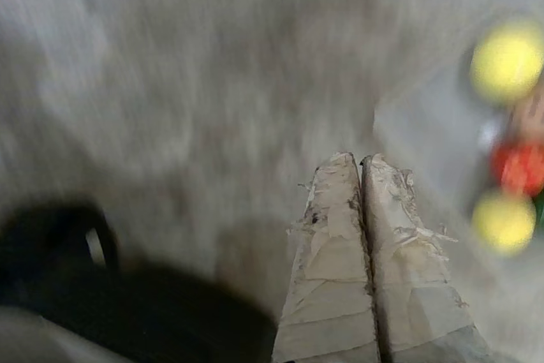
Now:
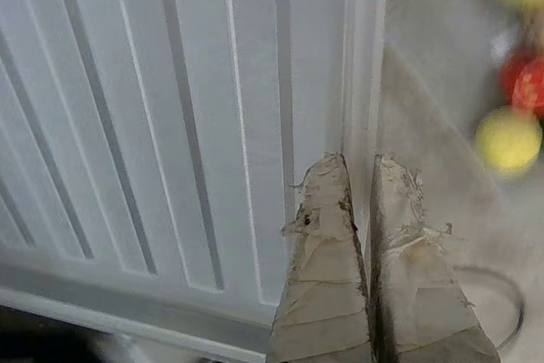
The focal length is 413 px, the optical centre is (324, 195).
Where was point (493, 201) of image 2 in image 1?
[496, 280]
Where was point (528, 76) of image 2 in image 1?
[516, 157]
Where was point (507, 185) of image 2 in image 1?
[507, 261]
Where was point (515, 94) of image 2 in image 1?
[505, 174]
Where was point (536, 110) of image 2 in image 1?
[526, 189]
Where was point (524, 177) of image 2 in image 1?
[523, 252]
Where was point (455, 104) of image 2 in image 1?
[450, 186]
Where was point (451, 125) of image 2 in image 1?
[447, 207]
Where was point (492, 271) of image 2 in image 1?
[502, 355]
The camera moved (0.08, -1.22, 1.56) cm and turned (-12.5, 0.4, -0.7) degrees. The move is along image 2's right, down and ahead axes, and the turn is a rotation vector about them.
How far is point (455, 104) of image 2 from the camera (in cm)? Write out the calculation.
Match in image 1: (450, 186)
Lens distortion: small
Without the rotation = (450, 186) rotated by (12.5, -0.4, 0.7) degrees = (451, 96)
Parallax in y = 96 − 104 = -8 px, too small to triangulate
Depth ≈ 45.8 cm
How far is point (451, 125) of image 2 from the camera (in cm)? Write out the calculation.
Match in image 1: (447, 207)
Lens distortion: small
Without the rotation = (447, 207) rotated by (12.5, -0.4, 0.7) degrees = (446, 118)
Parallax in y = 118 − 125 = -7 px, too small to triangulate
Depth ≈ 47.1 cm
